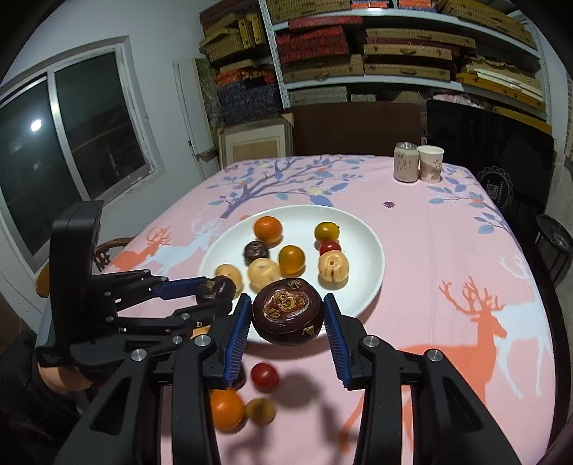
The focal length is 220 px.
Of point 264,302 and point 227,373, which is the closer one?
point 227,373

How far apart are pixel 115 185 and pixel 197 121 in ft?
2.619

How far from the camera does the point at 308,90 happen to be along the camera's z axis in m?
1.210

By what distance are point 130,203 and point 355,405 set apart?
1.529 m

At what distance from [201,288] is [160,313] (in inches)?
6.39

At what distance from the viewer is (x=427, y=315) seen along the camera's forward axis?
0.710ft

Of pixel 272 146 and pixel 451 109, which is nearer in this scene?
pixel 451 109

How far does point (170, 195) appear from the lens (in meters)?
1.419

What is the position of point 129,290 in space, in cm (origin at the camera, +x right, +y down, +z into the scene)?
(-14.5, 4.3, 16.1)

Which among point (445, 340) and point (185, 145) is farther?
point (185, 145)

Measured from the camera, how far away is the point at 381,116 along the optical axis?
108.5 cm

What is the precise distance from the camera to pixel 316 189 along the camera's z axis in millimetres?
520

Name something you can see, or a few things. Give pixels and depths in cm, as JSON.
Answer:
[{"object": "paper cup", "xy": [431, 164], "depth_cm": 42.9}, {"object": "red tomato", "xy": [264, 376], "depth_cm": 18.3}, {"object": "pink deer-print cloth", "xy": [466, 272], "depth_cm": 24.2}, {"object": "orange", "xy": [226, 409], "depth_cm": 14.8}, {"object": "can", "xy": [405, 162], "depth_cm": 45.0}]

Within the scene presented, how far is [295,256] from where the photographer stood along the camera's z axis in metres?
0.291

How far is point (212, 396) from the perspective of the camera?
0.155 meters

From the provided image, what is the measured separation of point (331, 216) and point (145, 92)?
1558 mm

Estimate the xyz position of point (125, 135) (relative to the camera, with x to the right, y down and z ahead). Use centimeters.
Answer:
(-113.4, -76.1, 108.5)

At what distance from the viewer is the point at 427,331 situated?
20.1 cm
